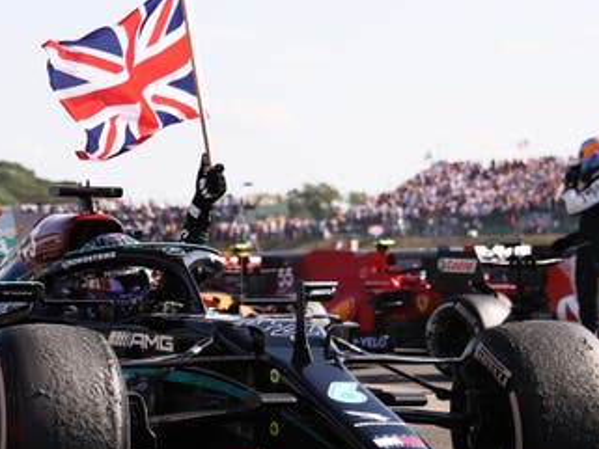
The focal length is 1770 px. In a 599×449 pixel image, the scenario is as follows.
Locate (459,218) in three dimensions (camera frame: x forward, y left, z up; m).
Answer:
(43.73, -3.94, 0.14)

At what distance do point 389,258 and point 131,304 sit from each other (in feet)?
39.9

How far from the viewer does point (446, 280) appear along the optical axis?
18107 millimetres

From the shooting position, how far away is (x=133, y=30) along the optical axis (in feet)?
52.2

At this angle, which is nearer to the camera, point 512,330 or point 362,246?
point 512,330

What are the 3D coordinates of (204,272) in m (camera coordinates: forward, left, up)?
(8.82, 0.47, -0.24)

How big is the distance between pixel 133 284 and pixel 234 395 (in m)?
1.99

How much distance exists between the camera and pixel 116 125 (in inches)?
612

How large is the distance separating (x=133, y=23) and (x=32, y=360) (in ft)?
32.4

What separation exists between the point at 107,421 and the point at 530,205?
1643 inches

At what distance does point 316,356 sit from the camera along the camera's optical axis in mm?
6999

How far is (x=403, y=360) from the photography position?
714cm

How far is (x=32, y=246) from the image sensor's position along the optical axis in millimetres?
9316

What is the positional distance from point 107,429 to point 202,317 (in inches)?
55.9

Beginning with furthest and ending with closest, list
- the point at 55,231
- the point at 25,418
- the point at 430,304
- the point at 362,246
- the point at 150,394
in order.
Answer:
the point at 362,246 > the point at 430,304 > the point at 55,231 > the point at 150,394 > the point at 25,418

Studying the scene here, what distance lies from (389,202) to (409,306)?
40693 mm

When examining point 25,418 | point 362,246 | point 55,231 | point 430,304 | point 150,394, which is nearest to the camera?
point 25,418

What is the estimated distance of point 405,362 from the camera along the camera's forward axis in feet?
23.7

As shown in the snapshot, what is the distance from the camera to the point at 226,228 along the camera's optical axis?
2015 inches

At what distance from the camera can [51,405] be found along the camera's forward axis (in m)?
6.20

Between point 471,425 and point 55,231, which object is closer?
point 471,425

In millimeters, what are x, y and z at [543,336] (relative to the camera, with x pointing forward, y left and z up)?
(7214, -989, -454)
